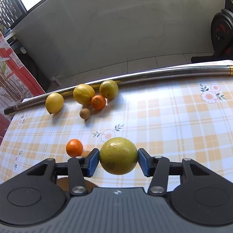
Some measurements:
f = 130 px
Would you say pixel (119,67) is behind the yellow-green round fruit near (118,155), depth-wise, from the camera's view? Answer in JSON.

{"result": true}

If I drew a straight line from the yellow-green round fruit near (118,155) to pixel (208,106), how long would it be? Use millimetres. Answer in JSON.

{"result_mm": 224}

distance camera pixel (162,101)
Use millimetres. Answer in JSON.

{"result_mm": 277}

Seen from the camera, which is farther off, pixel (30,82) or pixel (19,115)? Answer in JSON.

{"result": "pixel (30,82)"}

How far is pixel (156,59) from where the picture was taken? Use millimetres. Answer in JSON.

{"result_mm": 1207}

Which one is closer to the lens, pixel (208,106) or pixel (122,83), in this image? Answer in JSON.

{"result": "pixel (208,106)"}

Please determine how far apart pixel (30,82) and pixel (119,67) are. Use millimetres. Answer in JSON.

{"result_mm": 867}

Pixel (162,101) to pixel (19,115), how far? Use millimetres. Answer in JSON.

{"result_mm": 567}

